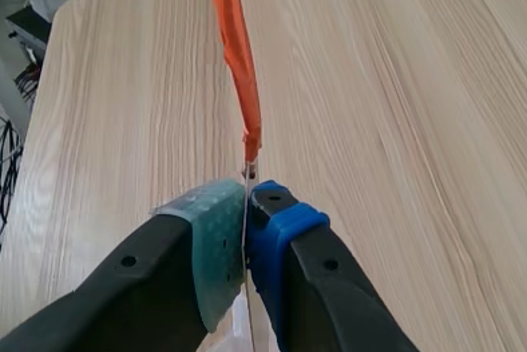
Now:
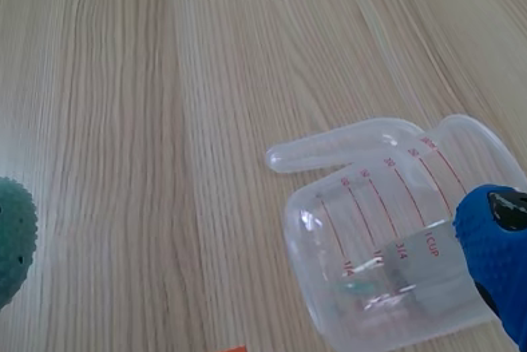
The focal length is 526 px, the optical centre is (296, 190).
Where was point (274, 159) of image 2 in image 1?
hidden
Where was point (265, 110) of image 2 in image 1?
hidden
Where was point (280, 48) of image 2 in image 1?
[316, 173]
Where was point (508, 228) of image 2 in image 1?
on the gripper
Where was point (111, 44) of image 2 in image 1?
[186, 165]
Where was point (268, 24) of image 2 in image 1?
[307, 150]
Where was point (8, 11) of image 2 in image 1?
[107, 131]
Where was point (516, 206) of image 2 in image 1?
on the gripper
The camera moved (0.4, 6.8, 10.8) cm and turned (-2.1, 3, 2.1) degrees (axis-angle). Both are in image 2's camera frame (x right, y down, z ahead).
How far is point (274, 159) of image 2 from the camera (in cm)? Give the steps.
Same point in image 1: hidden, so can't triangulate
Estimated depth ≈ 31.5 cm
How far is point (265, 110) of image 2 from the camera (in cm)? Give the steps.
Same point in image 1: hidden, so can't triangulate
Estimated depth ≈ 34.0 cm
